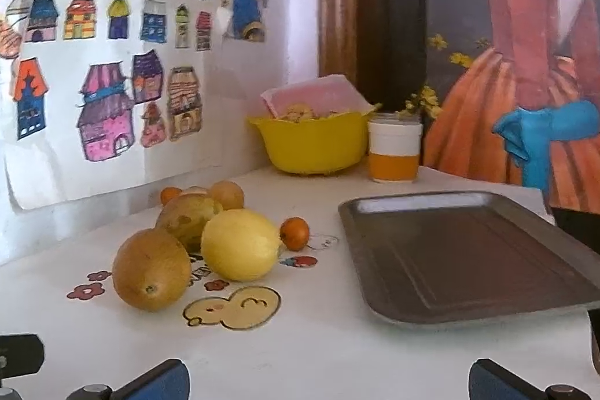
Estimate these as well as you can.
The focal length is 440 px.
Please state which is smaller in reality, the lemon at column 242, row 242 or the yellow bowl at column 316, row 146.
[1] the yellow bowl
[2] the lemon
[2]
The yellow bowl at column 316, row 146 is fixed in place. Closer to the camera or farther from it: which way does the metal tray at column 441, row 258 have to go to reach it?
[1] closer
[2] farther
[2]
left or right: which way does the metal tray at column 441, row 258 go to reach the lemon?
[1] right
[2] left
[2]
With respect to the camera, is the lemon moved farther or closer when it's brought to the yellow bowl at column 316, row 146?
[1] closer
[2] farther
[2]
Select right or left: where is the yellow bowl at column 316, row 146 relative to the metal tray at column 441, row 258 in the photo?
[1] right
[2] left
[2]
